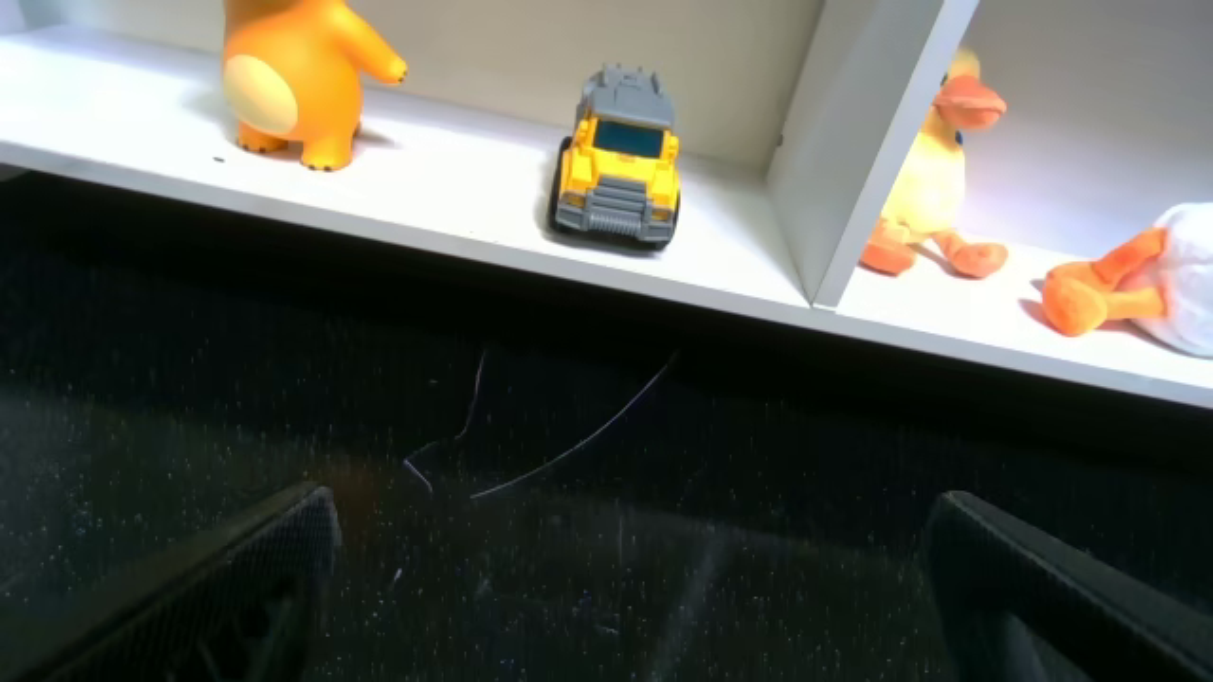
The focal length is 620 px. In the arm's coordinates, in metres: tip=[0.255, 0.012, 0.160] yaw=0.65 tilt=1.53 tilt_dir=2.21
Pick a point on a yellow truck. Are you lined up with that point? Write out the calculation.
Yellow truck: at (620, 160)
Where the gripper would land if it went straight down: below the picture
Error right in the picture ≈ -0.004 m
Error up in the picture ≈ 0.230 m
Picture right, in the arm's axes = (cos(yaw), sin(yaw)) = (cos(0.65), sin(0.65)) = (0.796, 0.605)
Picture up, in the arm's axes = (-sin(yaw), cos(yaw)) = (-0.605, 0.796)
Move = error right × picture right + error up × picture up = -0.004 × (0.796, 0.605) + 0.230 × (-0.605, 0.796) = (-0.142, 0.181) m
Goal = tip + move = (0.255, 0.012) + (-0.142, 0.181) = (0.113, 0.193) m
Length of the move = √((-0.142)² + 0.181²) = 0.230 m
Lined up (within 0.02 m)? 0.230 ≥ 0.02, so no
